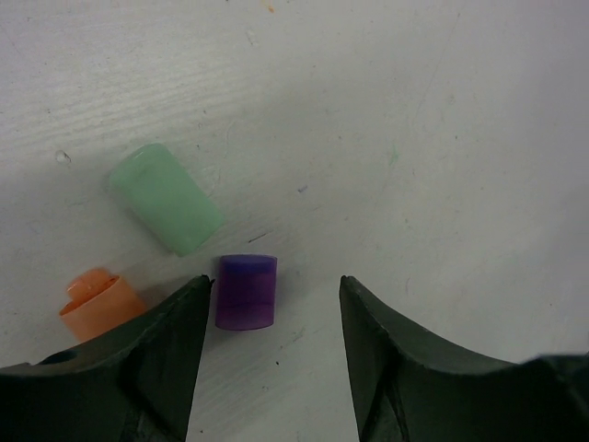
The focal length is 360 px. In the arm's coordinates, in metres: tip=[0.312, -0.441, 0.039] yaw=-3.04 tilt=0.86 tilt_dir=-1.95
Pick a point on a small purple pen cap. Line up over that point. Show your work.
Small purple pen cap: at (246, 290)
Spot straight below the gripper: (268, 276)
Error right in the picture ≈ -0.011 m
Error up in the picture ≈ -0.005 m
Picture right, in the arm's axes = (cos(yaw), sin(yaw)) = (cos(-3.04), sin(-3.04)) = (-0.995, -0.101)
Picture up, in the arm's axes = (-sin(yaw), cos(yaw)) = (0.101, -0.995)
Move = error right · picture right + error up · picture up = -0.011 · (-0.995, -0.101) + (-0.005) · (0.101, -0.995) = (0.010, 0.006) m
New position = tip + move = (0.312, -0.441) + (0.010, 0.006) = (0.322, -0.435) m
Length of the move = √(0.010² + 0.006²) = 0.012 m
Lined up before moving (within 0.02 m)? 0.012 < 0.02, so yes
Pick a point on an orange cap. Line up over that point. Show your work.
Orange cap: at (103, 303)
Spot straight below the gripper: (268, 276)
Error right in the picture ≈ -0.064 m
Error up in the picture ≈ -0.001 m
Picture right, in the arm's axes = (cos(yaw), sin(yaw)) = (cos(-3.04), sin(-3.04)) = (-0.995, -0.101)
Picture up, in the arm's axes = (-sin(yaw), cos(yaw)) = (0.101, -0.995)
Move = error right · picture right + error up · picture up = -0.064 · (-0.995, -0.101) + (-0.001) · (0.101, -0.995) = (0.064, 0.007) m
New position = tip + move = (0.312, -0.441) + (0.064, 0.007) = (0.376, -0.434) m
Length of the move = √(0.064² + 0.007²) = 0.064 m
Lined up before moving (within 0.02 m)? 0.064 ≥ 0.02, so no
